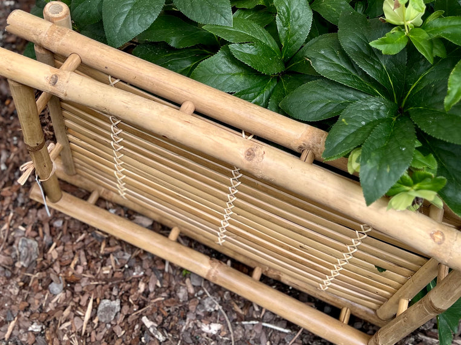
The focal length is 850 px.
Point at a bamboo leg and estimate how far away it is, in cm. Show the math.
Location: (57, 114)
Edge pixels: (41, 46), (71, 174)
Apparent span = sqrt((71 - 41)**2 + (174 - 46)**2) = 131 px
True span ~ 16.2 cm
Distance from the camera = focal length * true span / apparent span = 850 * 16.2 / 131 = 105.1 cm
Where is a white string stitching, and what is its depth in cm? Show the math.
Location: (117, 156)
Edge pixels: (112, 116), (124, 198)
Apparent span = sqrt((124 - 112)**2 + (198 - 116)**2) = 83 px
True span ~ 10.1 cm
Distance from the camera = focal length * true span / apparent span = 850 * 10.1 / 83 = 103.4 cm
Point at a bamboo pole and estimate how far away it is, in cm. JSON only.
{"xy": [271, 167], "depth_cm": 86.5}
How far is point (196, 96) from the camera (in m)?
0.90
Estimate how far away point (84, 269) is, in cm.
114.8
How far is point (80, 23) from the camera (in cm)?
100.3
